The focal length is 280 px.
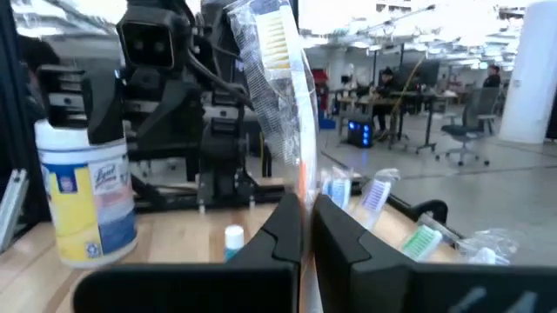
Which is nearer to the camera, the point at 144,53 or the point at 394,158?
the point at 144,53

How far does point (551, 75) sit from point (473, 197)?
11.220ft

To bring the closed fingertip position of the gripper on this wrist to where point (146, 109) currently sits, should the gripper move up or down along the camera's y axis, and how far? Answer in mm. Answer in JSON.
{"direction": "up", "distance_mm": 64}

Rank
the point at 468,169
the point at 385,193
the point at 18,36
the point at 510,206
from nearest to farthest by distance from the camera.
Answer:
the point at 385,193 → the point at 18,36 → the point at 510,206 → the point at 468,169

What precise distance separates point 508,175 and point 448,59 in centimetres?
268.1

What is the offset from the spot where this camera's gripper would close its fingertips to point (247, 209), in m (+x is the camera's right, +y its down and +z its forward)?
(-0.076, 0.095, 0.502)

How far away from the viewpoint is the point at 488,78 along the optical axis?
5.094 metres

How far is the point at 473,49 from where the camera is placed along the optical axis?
520.9cm

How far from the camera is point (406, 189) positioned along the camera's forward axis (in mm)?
3160

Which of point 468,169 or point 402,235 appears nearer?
point 402,235

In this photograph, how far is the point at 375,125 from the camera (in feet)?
16.923

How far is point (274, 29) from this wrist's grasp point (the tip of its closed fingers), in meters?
0.077

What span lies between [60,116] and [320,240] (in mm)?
290

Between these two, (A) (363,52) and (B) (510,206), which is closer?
(B) (510,206)

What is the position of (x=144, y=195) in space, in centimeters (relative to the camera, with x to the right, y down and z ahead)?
(-27.9, 7.9, 58.5)

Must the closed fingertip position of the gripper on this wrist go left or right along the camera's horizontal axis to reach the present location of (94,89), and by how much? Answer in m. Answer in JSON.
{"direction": "left", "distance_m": 0.166}

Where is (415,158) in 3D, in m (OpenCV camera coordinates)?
(2.151, 0.017, 4.370)

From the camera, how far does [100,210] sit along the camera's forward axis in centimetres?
39.7

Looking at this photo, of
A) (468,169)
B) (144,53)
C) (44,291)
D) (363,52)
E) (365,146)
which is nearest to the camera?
(144,53)

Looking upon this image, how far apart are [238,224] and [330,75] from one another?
5.619m

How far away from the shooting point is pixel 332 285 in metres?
0.071

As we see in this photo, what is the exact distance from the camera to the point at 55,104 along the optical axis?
10.10 inches

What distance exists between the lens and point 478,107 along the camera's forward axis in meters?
3.927

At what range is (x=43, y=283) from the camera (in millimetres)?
379

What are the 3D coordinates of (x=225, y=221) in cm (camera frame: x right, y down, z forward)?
(-10.4, 12.7, 56.2)

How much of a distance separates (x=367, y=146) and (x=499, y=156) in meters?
2.098

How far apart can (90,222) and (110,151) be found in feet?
0.338
